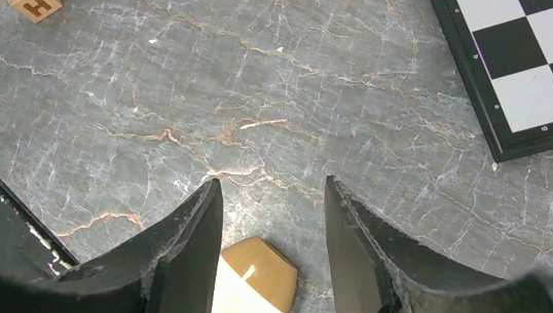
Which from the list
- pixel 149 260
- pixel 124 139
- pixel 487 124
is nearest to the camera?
pixel 149 260

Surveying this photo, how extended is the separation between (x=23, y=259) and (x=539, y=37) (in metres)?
0.39

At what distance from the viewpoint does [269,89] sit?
324 mm

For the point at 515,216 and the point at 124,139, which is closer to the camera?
the point at 515,216

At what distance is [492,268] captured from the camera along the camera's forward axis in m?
0.27

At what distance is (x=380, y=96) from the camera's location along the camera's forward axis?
30.7 centimetres

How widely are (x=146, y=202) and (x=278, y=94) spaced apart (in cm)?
12.3

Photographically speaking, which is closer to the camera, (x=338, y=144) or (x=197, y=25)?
(x=338, y=144)

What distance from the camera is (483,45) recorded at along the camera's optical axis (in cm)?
28.1

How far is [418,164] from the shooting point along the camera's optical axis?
29.1 centimetres

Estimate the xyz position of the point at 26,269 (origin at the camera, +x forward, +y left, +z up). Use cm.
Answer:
(32.6, 18.3, -8.2)

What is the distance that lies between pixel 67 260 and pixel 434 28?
1.024 feet

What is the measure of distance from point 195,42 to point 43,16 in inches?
5.78

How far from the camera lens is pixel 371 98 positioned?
1.011 feet

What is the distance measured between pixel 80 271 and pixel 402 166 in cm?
24.7

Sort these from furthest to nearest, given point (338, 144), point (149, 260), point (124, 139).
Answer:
point (124, 139)
point (338, 144)
point (149, 260)

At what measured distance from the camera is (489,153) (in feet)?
0.93

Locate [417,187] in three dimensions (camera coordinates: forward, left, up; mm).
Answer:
(288, -91, -20)

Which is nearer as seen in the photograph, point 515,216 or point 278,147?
point 515,216

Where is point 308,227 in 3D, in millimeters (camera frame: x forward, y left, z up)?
(295, -21, -46)

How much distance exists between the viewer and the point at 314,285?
286 mm

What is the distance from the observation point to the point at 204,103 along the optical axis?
0.33 metres

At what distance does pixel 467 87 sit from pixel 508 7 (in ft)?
0.20
